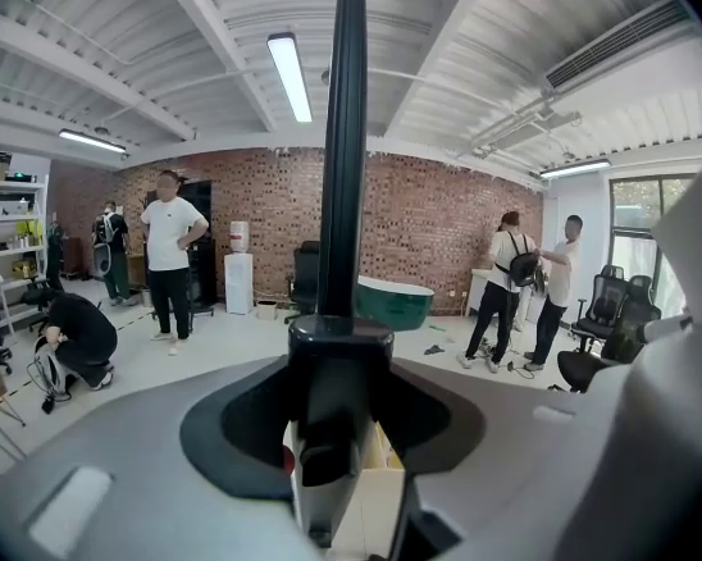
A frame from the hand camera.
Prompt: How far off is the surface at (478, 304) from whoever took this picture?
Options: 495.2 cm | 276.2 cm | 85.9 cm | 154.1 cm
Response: 276.2 cm

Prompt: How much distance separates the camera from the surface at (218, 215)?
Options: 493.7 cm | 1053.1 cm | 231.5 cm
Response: 231.5 cm

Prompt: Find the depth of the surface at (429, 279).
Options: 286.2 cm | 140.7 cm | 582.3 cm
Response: 286.2 cm

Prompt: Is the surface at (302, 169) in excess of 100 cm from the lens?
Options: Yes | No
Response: Yes

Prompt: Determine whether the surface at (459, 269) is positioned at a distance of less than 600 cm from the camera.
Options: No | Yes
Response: Yes

